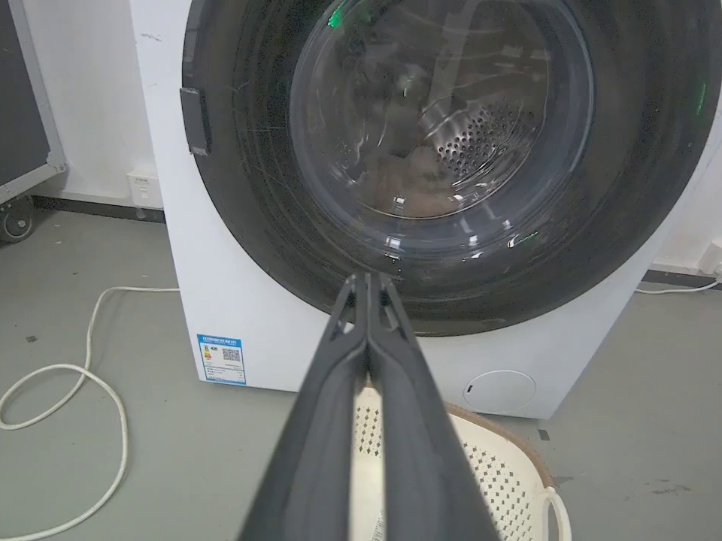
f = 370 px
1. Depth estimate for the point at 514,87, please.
0.379 m
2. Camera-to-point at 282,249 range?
0.436 m
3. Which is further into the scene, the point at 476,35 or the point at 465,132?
the point at 465,132
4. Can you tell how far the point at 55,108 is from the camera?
0.947 m
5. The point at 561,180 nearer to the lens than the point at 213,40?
no
